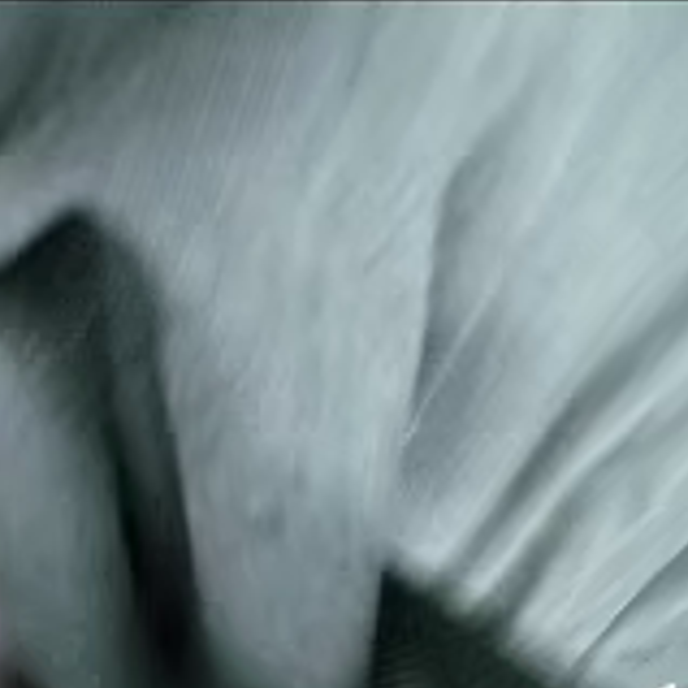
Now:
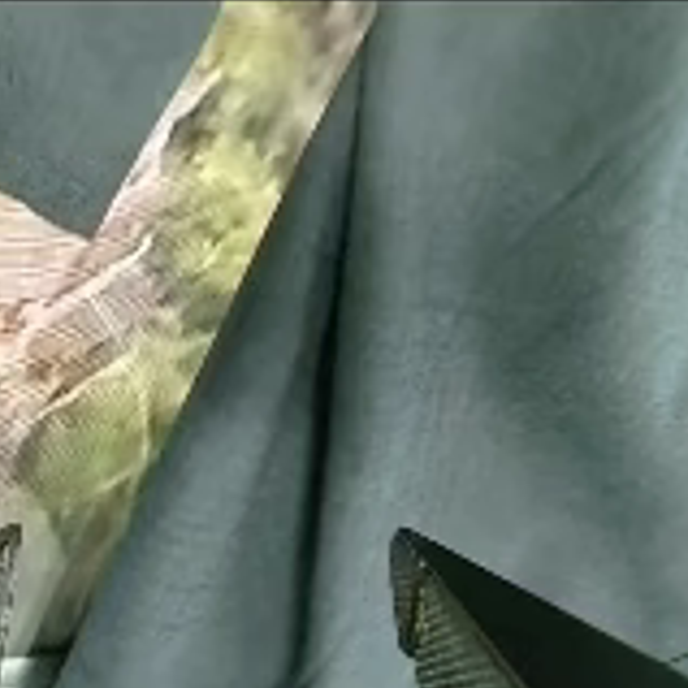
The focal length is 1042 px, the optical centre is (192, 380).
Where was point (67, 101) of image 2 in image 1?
out of view
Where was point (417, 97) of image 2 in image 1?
out of view
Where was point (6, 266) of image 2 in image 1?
out of view
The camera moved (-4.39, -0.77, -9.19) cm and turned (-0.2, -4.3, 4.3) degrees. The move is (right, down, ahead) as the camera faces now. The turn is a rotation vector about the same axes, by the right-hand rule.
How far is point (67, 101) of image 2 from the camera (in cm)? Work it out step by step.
Same point in image 1: out of view, so can't triangulate
Depth by eye ≈ 19.1 cm
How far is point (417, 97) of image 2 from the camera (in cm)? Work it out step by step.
Same point in image 1: out of view, so can't triangulate
Depth by eye ≈ 21.7 cm
